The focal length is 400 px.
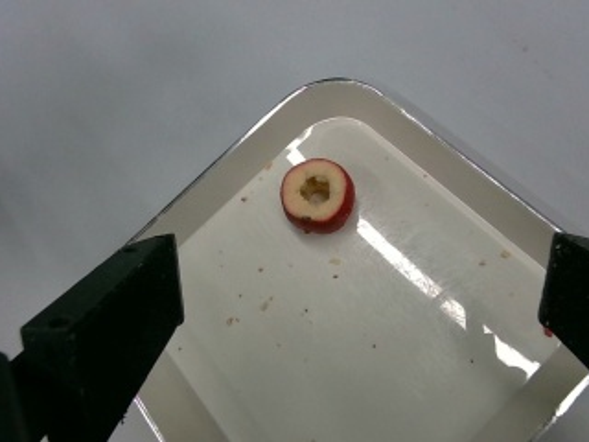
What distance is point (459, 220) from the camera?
0.155m

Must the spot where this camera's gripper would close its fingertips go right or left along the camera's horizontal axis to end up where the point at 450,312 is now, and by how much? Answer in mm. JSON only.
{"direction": "right", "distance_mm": 41}

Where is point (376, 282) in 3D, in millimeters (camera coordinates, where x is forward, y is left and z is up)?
(156, -33, -24)

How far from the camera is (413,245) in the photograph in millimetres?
157

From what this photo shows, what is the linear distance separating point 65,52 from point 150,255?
22.8cm

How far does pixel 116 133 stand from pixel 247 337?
0.132 meters

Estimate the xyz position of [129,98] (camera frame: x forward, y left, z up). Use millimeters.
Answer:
(224, 89, 67)

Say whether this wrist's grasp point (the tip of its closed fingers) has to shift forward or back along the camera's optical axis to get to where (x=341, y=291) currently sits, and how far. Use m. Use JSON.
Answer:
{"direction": "forward", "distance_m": 0.047}

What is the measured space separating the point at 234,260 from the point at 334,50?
0.379 ft

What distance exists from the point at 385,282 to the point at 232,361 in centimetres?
6.8

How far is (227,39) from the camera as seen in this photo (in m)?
0.220

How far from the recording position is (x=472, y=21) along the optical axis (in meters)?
0.186

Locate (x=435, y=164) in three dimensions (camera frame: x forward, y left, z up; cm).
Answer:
(15.8, -5.7, 2.3)

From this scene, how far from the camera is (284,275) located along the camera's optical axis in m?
0.167

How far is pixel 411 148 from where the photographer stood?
0.165 metres

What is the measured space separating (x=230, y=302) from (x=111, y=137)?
0.116 meters

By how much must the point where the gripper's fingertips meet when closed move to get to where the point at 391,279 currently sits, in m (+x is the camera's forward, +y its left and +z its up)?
(0.044, -0.021, -0.016)

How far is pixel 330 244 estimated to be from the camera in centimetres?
16.6

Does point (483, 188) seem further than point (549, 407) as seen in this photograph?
Yes

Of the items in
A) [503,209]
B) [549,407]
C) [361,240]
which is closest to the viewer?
[549,407]

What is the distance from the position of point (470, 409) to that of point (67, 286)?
18.2 centimetres

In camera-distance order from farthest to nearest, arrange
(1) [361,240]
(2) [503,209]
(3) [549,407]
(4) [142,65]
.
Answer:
(4) [142,65] > (1) [361,240] > (2) [503,209] > (3) [549,407]

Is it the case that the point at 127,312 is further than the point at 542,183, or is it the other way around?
the point at 542,183

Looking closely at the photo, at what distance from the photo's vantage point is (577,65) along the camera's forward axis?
0.542ft

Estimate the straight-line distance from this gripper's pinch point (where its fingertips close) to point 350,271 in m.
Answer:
0.051

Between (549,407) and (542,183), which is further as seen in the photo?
(542,183)

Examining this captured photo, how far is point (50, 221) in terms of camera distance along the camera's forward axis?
0.210 meters
